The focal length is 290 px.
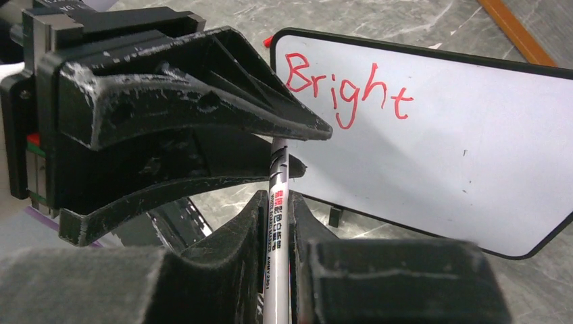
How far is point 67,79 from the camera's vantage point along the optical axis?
7.6 centimetres

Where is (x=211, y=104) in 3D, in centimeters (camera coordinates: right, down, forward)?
(-3.1, -2.2, 11.3)

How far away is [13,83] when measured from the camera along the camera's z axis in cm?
8.0

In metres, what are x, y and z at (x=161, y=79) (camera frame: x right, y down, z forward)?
(-0.042, -0.026, 0.093)

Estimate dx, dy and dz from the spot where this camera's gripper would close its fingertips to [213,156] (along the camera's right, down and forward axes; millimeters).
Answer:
(-34, -21, 1)

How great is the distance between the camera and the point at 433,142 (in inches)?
10.50

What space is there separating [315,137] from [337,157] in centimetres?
16.9

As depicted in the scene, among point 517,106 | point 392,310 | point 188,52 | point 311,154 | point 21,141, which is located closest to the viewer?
point 392,310

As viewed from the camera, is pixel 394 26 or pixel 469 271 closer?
pixel 469 271

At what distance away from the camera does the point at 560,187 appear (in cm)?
24.9

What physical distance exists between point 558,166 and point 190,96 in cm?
28.9

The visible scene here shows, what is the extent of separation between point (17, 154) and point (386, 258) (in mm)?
115

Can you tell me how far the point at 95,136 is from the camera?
0.082 metres

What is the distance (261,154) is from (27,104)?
10.5 cm

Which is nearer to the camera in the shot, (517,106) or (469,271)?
(469,271)

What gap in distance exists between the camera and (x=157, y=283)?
0.125ft

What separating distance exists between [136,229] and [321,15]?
1.457 ft

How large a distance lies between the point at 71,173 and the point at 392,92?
0.757 ft

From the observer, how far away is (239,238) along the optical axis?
88mm

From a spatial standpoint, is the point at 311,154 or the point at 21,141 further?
the point at 311,154

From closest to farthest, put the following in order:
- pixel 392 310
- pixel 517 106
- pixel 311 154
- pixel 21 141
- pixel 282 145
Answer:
pixel 392 310 < pixel 21 141 < pixel 282 145 < pixel 517 106 < pixel 311 154

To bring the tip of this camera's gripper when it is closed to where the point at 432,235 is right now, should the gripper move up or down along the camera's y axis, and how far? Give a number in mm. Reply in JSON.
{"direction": "down", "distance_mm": 69}

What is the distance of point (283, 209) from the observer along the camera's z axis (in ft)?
0.450

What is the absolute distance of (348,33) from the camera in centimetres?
45.9

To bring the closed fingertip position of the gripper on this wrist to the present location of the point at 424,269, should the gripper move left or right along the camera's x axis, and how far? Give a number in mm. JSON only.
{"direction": "right", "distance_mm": 21}

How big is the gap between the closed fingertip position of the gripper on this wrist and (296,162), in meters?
0.035

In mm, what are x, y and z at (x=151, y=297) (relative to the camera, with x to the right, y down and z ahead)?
(-18, 17, 36)
